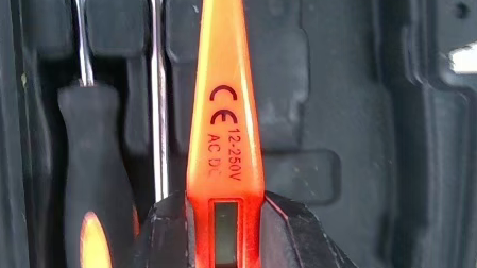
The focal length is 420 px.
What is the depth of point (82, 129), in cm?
12.2
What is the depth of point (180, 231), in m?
0.079
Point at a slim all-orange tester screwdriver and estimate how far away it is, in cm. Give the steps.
Position in the image: (226, 186)
Opposite edges: (189, 163), (261, 163)
Apparent size = 261 − 189 = 72 px
Real size ≈ 1.6 cm
Distance from the camera = focal length × real size ÷ apparent size = 420 × 1.6 ÷ 72 = 9.3 cm
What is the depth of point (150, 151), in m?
0.128
